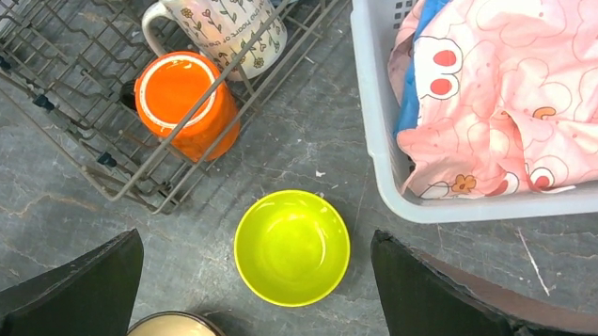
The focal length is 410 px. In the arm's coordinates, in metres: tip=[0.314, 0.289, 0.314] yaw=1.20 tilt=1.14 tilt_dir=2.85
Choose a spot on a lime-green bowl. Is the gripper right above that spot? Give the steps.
Lime-green bowl: pixel (291, 236)
Where the gripper would land: (306, 275)
Gap right in the image: about -0.016 m
Gap up in the image: about 0.041 m
Image right, in the arm's axes = (cos(yaw), sin(yaw)) = (cos(1.20), sin(1.20)) = (0.362, 0.932)
Image up, in the arm's axes = (-sin(yaw), cos(yaw)) = (-0.932, 0.362)
Move = gap right * image right + gap up * image up = -0.016 * (0.362, 0.932) + 0.041 * (-0.932, 0.362) = (-0.044, 0.000) m
Goal = tip + move = (0.314, 0.289) + (-0.044, 0.000) = (0.270, 0.289) m
Distance to move = sqrt((-0.044)^2 + 0.000^2) = 0.044 m
Lined up (within 0.02 m)? 0.044 >= 0.02, so no
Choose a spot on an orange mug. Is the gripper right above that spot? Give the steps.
Orange mug: pixel (178, 78)
Where the gripper would land: (306, 275)
Gap right in the image: about -0.102 m
Gap up in the image: about 0.169 m
Image right, in the arm's axes = (cos(yaw), sin(yaw)) = (cos(1.20), sin(1.20)) = (0.362, 0.932)
Image up, in the arm's axes = (-sin(yaw), cos(yaw)) = (-0.932, 0.362)
Move = gap right * image right + gap up * image up = -0.102 * (0.362, 0.932) + 0.169 * (-0.932, 0.362) = (-0.194, -0.034) m
Goal = tip + move = (0.314, 0.289) + (-0.194, -0.034) = (0.120, 0.255) m
Distance to move = sqrt((-0.194)^2 + (-0.034)^2) = 0.197 m
Lined up (within 0.02 m)? 0.197 >= 0.02, so no
